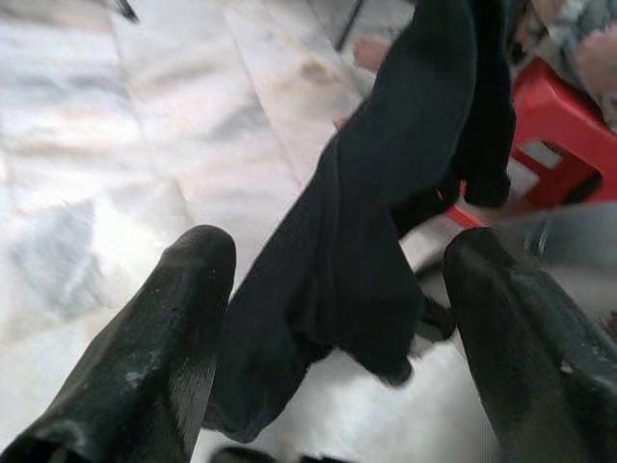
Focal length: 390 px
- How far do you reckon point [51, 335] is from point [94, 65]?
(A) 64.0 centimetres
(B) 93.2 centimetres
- (A) 64.0 centimetres
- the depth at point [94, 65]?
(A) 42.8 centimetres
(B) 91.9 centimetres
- (B) 91.9 centimetres
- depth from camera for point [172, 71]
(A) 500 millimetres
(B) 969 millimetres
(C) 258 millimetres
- (B) 969 millimetres
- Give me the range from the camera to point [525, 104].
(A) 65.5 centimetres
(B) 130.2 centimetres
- (A) 65.5 centimetres
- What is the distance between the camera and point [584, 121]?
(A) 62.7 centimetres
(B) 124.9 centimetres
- (A) 62.7 centimetres
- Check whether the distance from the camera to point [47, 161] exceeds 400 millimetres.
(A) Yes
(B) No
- (A) Yes
